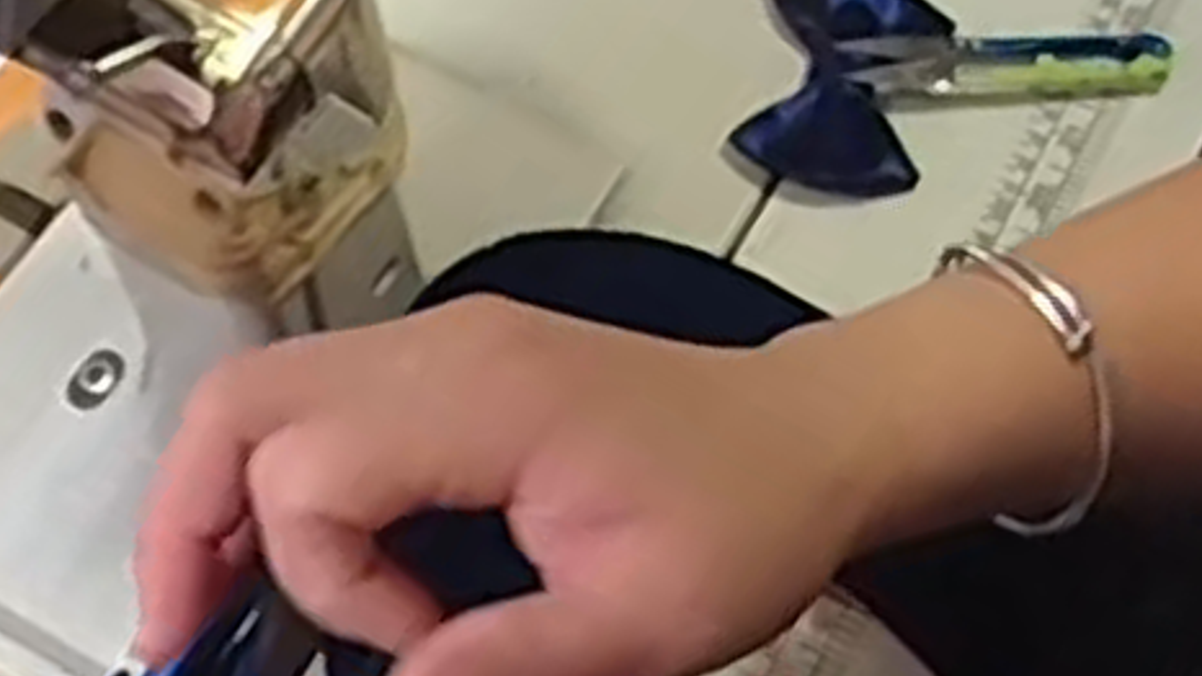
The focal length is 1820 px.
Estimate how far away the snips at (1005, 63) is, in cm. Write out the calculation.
Opposite edges: (845, 71), (1171, 65)
Physical span ≈ 10.4 cm
Apparent span = √((1171 − 845)² + (71 − 65)²) = 326 px
Distance from the camera = focal length × physical span / apparent span = 1820 × 10.4 / 326 = 58.1 cm
